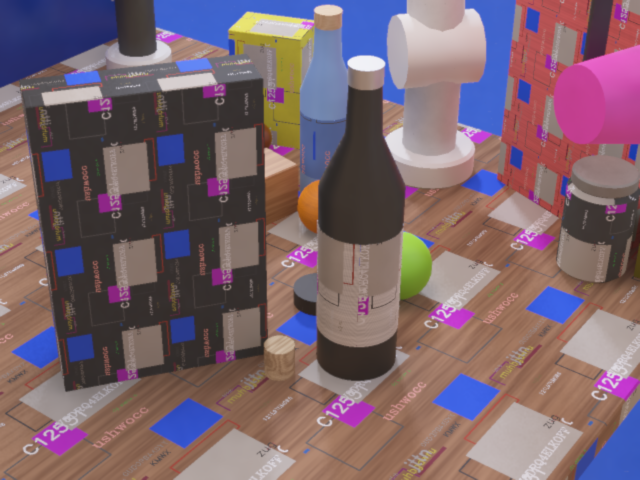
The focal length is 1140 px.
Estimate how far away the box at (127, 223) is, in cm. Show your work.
Real size ≈ 19.3 cm
Edge pixels: (41, 236), (265, 204)
Size in pixels = sqrt((265 - 41)^2 + (236 - 204)^2) = 226 px
Distance from the camera = focal length * real size / size in pixels = 1140 * 19.3 / 226 = 97.4 cm
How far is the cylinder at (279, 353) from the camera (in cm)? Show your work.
Real size ≈ 4.0 cm
Edge pixels: (279, 336), (279, 380)
Size in pixels = 380 - 336 = 44 px
Distance from the camera = focal length * real size / size in pixels = 1140 * 4.0 / 44 = 103.6 cm
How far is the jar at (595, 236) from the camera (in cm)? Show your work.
Real size ≈ 13.3 cm
Edge pixels: (589, 282), (608, 156)
Size in pixels = sqrt((608 - 589)^2 + (282 - 156)^2) = 127 px
Distance from the camera = focal length * real size / size in pixels = 1140 * 13.3 / 127 = 119.4 cm
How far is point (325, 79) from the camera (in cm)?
123.2
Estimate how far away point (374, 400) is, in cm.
102.9
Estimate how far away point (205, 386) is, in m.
1.043
